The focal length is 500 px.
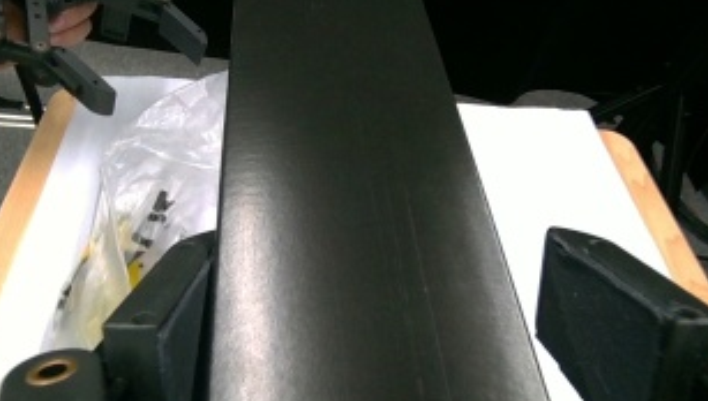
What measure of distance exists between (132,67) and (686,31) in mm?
1514

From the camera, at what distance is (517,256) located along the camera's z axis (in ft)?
1.335

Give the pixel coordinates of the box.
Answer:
[351,238]

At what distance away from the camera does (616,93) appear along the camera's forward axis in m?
1.508

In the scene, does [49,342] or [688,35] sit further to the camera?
[688,35]

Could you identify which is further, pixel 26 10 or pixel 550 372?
pixel 550 372

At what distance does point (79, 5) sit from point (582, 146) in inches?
17.94

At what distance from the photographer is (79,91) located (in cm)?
29.8

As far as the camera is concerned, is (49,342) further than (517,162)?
No

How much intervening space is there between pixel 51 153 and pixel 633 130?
4.860 feet

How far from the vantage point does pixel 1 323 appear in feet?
1.000

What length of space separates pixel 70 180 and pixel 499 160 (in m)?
0.368

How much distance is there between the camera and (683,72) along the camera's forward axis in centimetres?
129.8

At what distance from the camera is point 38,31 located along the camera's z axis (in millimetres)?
297

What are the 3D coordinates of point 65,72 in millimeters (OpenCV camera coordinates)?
(-170, -75, 295)

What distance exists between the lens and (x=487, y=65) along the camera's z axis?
56.33 inches

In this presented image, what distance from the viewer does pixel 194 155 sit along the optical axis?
0.335m

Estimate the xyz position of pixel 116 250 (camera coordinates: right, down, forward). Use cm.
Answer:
(-13.2, 2.8, 27.5)
